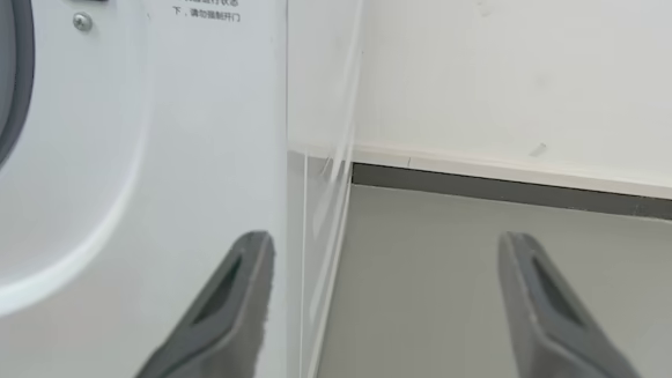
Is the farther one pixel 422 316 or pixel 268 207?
pixel 422 316

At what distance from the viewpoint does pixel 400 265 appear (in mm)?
849

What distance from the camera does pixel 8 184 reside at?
35.6cm

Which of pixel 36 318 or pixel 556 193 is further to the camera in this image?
pixel 556 193

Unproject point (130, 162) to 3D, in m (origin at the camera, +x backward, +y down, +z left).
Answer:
(-0.312, -0.014, 0.109)

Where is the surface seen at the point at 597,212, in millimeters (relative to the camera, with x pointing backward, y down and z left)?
(-968, 39, -458)

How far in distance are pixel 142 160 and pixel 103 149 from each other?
3.8 centimetres

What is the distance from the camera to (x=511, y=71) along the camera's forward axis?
0.86 meters

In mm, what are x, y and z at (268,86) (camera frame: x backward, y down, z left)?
(-271, -48, 31)

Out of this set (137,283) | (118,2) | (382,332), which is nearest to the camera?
(118,2)

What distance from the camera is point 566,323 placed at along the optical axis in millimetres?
85

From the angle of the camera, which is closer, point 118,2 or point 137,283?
point 118,2

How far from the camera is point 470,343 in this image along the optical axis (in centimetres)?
72.0

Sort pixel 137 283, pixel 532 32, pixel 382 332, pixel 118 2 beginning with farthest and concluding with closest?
pixel 532 32, pixel 382 332, pixel 137 283, pixel 118 2

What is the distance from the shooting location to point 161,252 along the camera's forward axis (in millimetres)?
339

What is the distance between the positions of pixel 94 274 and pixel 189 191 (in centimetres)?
9.7

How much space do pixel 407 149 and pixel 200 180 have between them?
695mm

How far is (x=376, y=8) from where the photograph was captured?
0.85 meters

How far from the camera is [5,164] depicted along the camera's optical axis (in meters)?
0.35

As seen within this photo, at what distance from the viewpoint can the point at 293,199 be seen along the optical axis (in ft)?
1.06

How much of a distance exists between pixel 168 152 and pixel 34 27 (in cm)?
9.0

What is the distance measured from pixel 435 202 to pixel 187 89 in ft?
2.46

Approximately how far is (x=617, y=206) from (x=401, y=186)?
37.4cm
